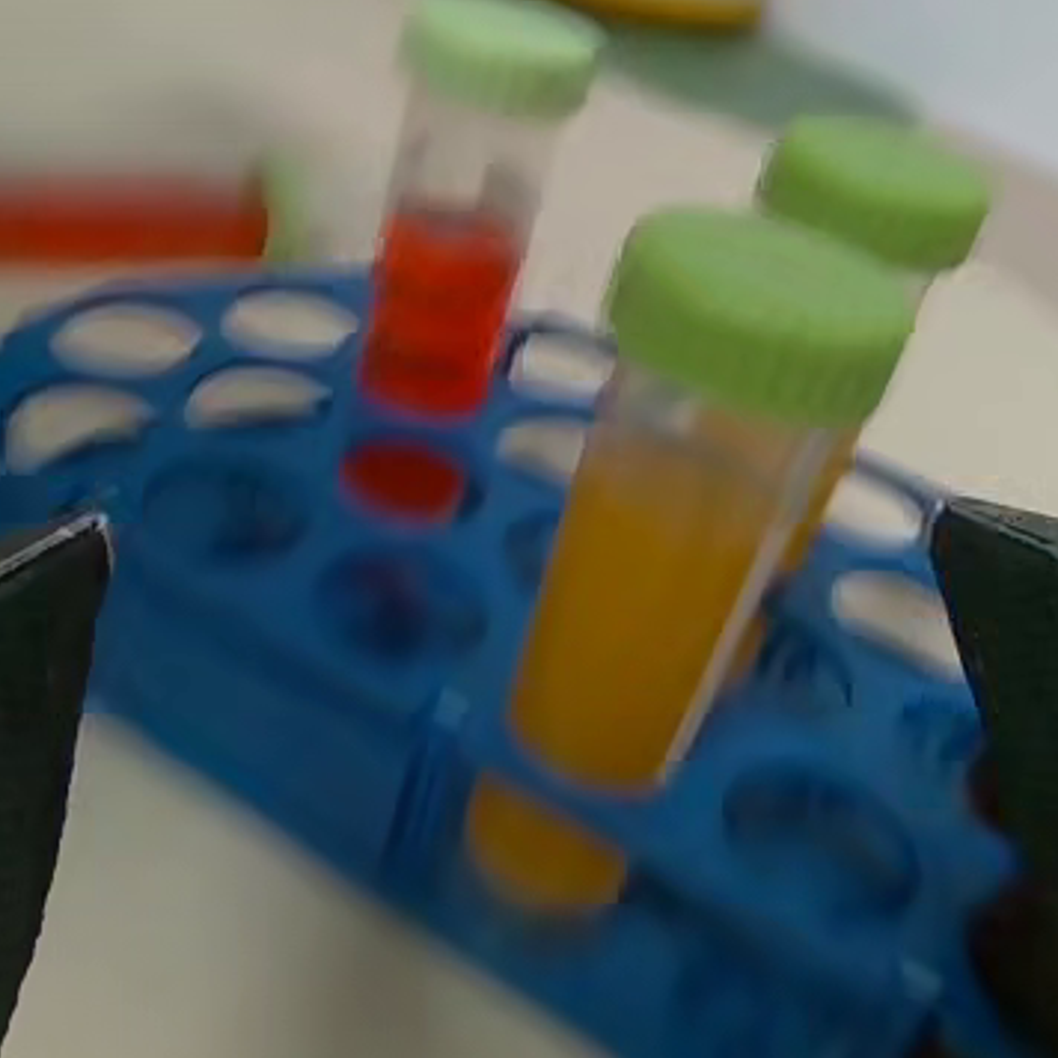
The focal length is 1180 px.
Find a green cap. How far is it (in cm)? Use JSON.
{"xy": [774, 325], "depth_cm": 12.5}
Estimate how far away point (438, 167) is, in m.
0.21
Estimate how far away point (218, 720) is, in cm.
19.7
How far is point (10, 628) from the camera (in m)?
0.08
